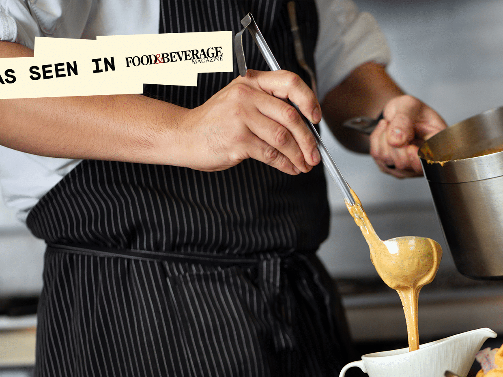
Length of the metal ladle seen at (386,254) (longest side)?
Around 0.399 meters, longest side.
Depth reading at the white gravy boat seen at (419,371)?
Around 1.129 meters.
